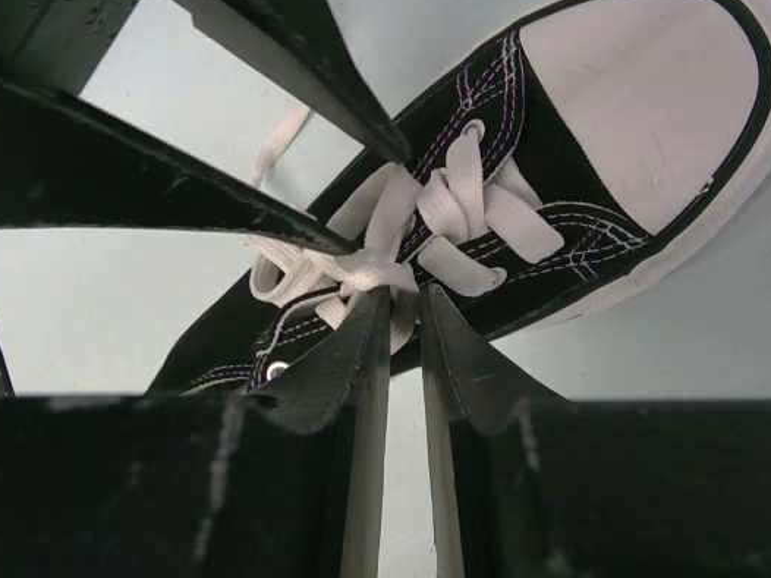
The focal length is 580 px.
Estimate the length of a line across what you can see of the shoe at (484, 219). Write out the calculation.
True size ≈ 8.2 cm
Opposite edges: (400, 116), (566, 319)
Apparent size = √((566 − 400)² + (319 − 116)²) = 262 px
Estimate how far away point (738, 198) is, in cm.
14.0
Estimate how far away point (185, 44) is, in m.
0.276
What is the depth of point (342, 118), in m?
0.145
